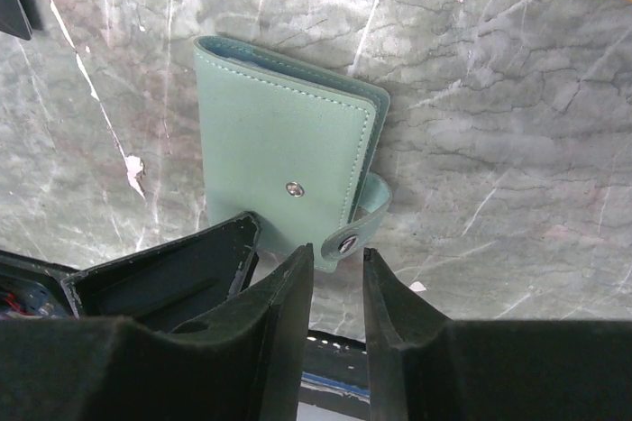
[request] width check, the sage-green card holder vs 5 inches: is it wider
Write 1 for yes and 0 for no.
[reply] 0
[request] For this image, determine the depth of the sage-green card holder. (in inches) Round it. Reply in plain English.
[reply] I'd estimate 6 inches.
